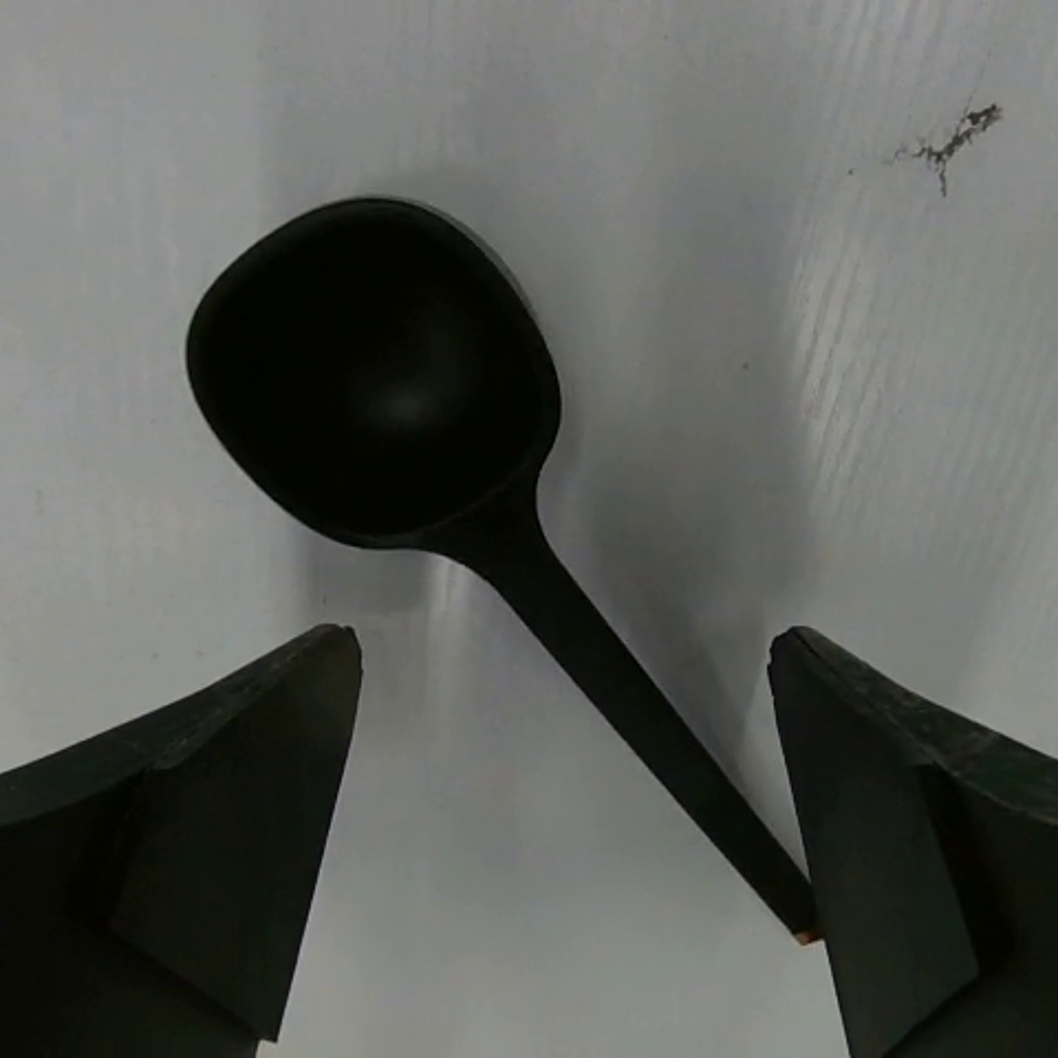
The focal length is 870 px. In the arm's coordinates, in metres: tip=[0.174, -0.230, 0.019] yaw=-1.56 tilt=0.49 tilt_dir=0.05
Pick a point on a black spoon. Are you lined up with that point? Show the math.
Black spoon: at (373, 373)
Going straight down, the gripper lands at: (563, 635)
Error right in the image: about -0.025 m
Error up in the image: about 0.047 m
Image right, in the arm's axes = (cos(yaw), sin(yaw)) = (cos(-1.56), sin(-1.56)) = (0.011, -1.000)
Image up, in the arm's axes = (-sin(yaw), cos(yaw)) = (1.000, 0.011)
Move = error right * image right + error up * image up = -0.025 * (0.011, -1.000) + 0.047 * (1.000, 0.011) = (0.047, 0.026) m
Goal = tip + move = (0.174, -0.230) + (0.047, 0.026) = (0.221, -0.204) m
Distance to move = sqrt(0.047^2 + 0.026^2) = 0.054 m
Lined up (within 0.02 m)? 0.054 >= 0.02, so no
